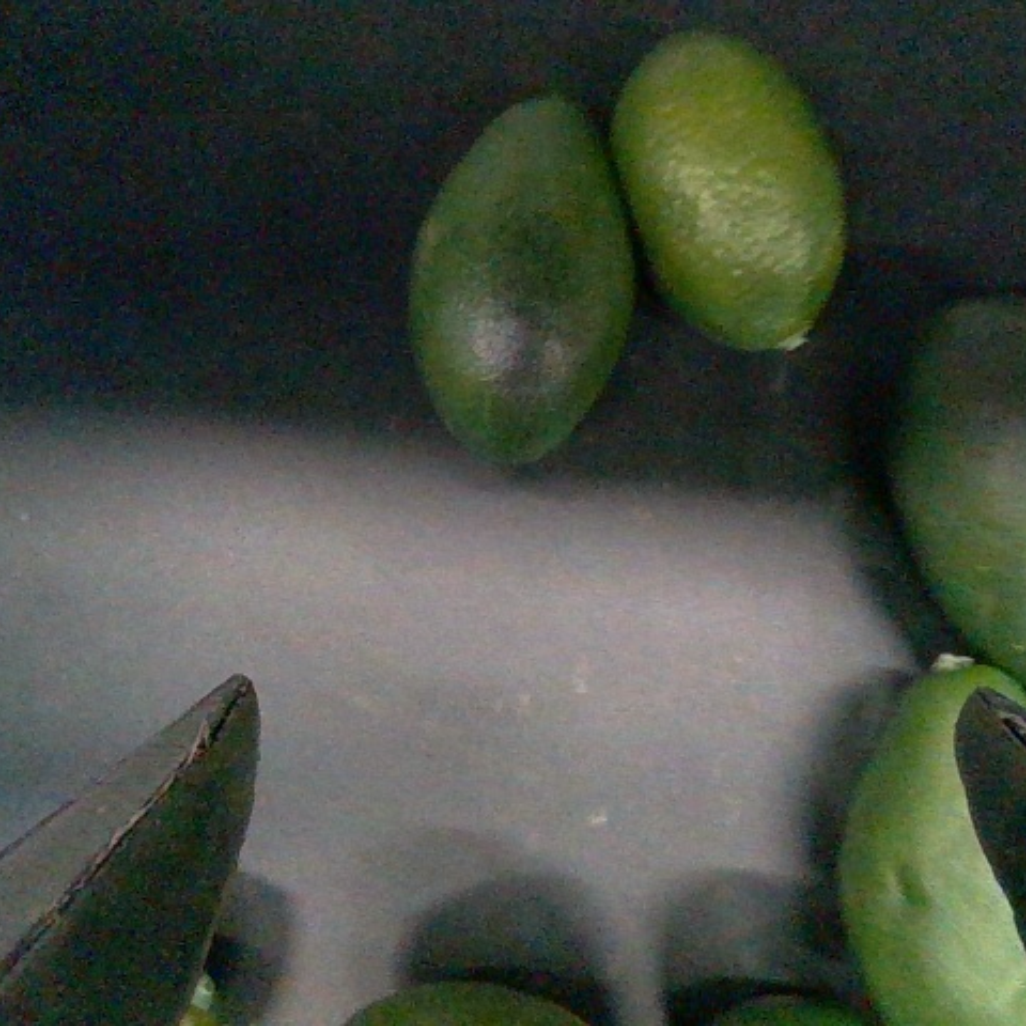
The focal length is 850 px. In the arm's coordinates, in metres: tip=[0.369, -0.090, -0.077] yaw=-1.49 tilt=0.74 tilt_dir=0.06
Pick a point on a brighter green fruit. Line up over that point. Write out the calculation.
Brighter green fruit: at (729, 191)
Spot straight below the gripper: (551, 711)
Offset right in the image ≈ 0.039 m
Offset up in the image ≈ 0.125 m
Image right, in the arm's axes = (cos(yaw), sin(yaw)) = (cos(-1.49), sin(-1.49)) = (0.081, -0.997)
Image up, in the arm's axes = (-sin(yaw), cos(yaw)) = (0.997, 0.081)
Move = offset right × image right + offset up × image up = 0.039 × (0.081, -0.997) + 0.125 × (0.997, 0.081) = (0.128, -0.029) m
Target = tip + move = (0.369, -0.090) + (0.128, -0.029) = (0.497, -0.119) m
Length of the move = √(0.128² + (-0.029)²) = 0.131 m
Lined up to begin with (within 0.02 m)? 0.131 ≥ 0.02, so no
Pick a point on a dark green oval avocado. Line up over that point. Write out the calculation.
Dark green oval avocado: at (518, 281)
Spot straight below the gripper: (551, 711)
Offset right in the image ≈ -0.011 m
Offset up in the image ≈ 0.100 m
Image right, in the arm's axes = (cos(yaw), sin(yaw)) = (cos(-1.49), sin(-1.49)) = (0.081, -0.997)
Image up, in the arm's axes = (-sin(yaw), cos(yaw)) = (0.997, 0.081)
Move = offset right × image right + offset up × image up = -0.011 × (0.081, -0.997) + 0.100 × (0.997, 0.081) = (0.099, 0.019) m
Target = tip + move = (0.369, -0.090) + (0.099, 0.019) = (0.468, -0.071) m
Length of the move = √(0.099² + 0.019²) = 0.101 m
Lined up to begin with (within 0.02 m)? 0.101 ≥ 0.02, so no
